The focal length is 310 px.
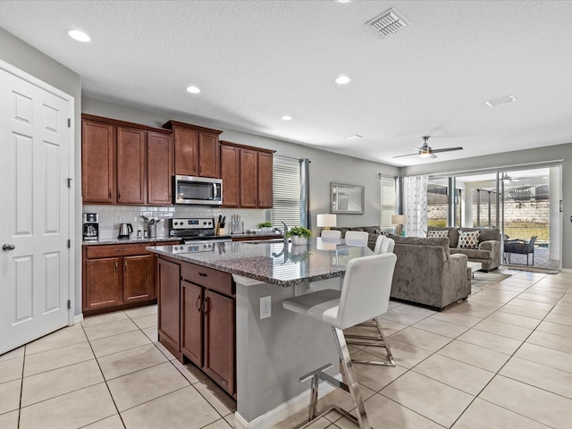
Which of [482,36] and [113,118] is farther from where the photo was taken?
[113,118]

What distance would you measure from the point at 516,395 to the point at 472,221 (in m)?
7.59

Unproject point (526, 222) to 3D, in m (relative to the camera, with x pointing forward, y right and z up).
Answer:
(7.24, 5.58, -0.18)

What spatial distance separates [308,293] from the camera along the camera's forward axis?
76.2 inches

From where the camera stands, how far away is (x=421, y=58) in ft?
9.94

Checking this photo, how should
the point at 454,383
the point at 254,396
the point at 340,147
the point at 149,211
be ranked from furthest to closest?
the point at 340,147
the point at 149,211
the point at 454,383
the point at 254,396

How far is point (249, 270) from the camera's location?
5.24 feet

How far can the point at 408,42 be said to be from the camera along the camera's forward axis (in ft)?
9.04

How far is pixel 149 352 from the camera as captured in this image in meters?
2.66

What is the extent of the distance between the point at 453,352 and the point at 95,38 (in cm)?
410

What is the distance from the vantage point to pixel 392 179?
915 centimetres

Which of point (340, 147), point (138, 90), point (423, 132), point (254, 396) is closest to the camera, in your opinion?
point (254, 396)

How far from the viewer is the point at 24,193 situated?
2.83 metres

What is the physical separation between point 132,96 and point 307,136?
10.1 feet

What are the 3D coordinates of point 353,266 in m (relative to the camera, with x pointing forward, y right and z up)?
(1.44, 0.31, -0.24)

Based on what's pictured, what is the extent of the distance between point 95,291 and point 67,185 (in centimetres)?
124

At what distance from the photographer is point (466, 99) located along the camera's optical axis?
4.05m

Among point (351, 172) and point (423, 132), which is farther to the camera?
point (351, 172)

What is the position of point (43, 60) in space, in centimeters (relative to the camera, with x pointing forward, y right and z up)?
(301, -234, 149)

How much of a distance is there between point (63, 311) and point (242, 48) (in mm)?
3186

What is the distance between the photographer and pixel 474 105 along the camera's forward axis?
423cm

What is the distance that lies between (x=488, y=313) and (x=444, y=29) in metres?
3.16

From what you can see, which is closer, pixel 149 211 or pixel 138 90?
pixel 138 90
